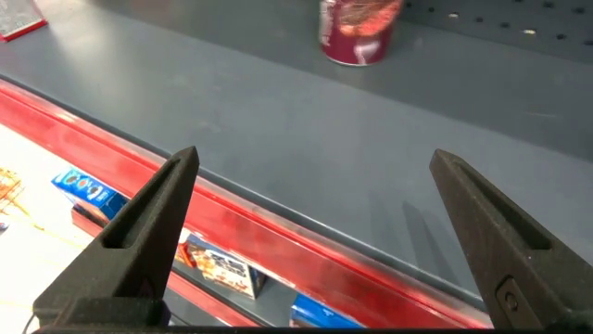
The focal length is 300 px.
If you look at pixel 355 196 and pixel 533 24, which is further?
pixel 533 24

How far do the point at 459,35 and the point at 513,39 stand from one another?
0.069 m

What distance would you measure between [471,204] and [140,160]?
8.57 inches

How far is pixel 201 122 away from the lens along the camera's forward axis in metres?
0.257

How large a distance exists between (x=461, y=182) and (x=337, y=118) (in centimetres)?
16.7

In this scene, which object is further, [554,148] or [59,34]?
[59,34]

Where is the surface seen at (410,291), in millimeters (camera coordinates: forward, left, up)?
(165, -63, -69)

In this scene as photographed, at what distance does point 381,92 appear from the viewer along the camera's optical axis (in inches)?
11.34

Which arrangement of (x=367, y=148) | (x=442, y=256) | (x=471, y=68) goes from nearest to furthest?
(x=442, y=256) → (x=367, y=148) → (x=471, y=68)

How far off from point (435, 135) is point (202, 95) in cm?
21.0

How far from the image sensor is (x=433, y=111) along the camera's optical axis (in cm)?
27.3

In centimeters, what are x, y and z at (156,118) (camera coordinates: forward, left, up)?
(26.1, 12.1, 4.2)

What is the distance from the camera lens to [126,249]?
80 mm

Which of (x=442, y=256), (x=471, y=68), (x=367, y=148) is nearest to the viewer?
(x=442, y=256)

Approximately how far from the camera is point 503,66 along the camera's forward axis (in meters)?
0.320

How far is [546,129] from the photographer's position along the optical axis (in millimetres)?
259

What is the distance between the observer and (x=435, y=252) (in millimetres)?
184

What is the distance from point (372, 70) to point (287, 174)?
160mm

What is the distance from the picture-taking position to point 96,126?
10.15 inches

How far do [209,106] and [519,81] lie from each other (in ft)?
1.006

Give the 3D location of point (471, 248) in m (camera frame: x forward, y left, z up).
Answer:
(0.099, -0.058, -0.027)

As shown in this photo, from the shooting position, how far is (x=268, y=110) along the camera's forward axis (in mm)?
268
